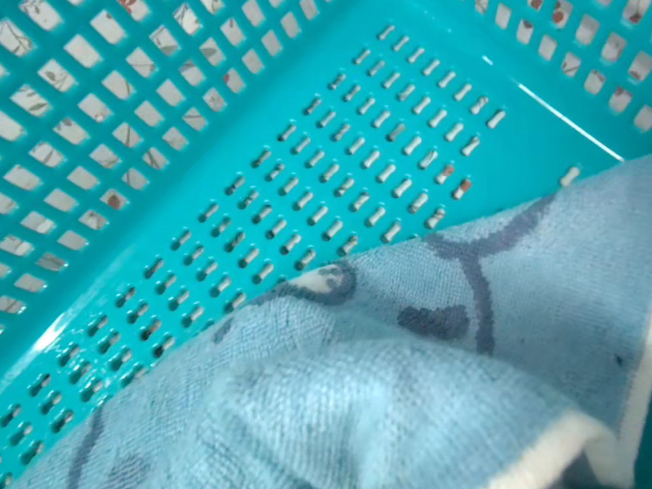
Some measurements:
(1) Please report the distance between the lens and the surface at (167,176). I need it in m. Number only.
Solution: 0.201
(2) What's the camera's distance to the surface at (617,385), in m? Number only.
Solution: 0.117
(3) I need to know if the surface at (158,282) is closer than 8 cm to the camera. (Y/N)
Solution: N
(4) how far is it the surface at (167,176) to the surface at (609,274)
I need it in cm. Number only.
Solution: 17.3
